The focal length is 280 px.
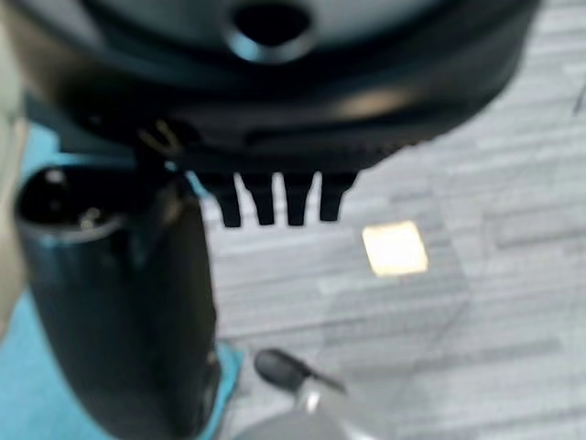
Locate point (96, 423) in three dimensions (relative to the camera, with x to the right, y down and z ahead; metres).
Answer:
(-0.063, 0.063, 0.088)

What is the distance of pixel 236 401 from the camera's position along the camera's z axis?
56.5 cm

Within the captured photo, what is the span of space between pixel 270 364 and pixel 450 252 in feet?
1.496

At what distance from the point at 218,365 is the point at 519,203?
764mm

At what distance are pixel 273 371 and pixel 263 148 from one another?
565 millimetres

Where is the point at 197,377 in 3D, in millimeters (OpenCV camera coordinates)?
(-34, 53, 99)

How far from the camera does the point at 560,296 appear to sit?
563mm

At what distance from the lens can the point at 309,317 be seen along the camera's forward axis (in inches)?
23.83

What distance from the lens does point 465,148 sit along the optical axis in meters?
0.695

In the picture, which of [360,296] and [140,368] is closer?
[140,368]

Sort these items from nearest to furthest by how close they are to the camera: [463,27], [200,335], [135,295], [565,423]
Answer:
1. [463,27]
2. [135,295]
3. [200,335]
4. [565,423]

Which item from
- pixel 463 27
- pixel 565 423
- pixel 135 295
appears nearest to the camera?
pixel 463 27

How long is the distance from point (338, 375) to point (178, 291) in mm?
574

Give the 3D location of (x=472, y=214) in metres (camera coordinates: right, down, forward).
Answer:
(0.414, -0.032, 0.638)

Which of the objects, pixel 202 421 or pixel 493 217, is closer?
pixel 202 421

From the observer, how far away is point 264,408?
0.556 m

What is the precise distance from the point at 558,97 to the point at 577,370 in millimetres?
662

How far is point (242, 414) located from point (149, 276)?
2.007 feet

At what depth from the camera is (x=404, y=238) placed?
638mm

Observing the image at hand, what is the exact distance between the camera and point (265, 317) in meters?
0.615

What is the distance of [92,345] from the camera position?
0.224 ft

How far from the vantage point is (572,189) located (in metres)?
0.631

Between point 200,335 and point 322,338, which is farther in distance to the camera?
point 322,338
